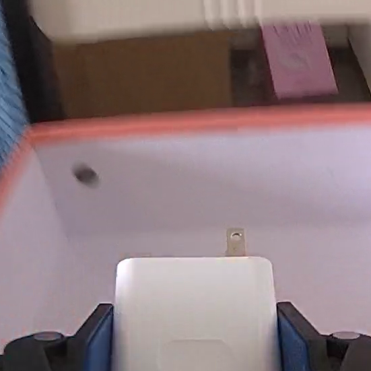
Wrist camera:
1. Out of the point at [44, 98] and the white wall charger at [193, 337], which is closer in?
white wall charger at [193, 337]
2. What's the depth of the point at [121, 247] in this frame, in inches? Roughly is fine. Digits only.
17
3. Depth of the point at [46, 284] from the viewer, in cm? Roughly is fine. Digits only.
39
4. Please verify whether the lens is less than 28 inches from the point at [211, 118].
yes
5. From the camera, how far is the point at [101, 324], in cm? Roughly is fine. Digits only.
11
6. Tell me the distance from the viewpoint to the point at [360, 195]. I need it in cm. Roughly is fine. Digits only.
39
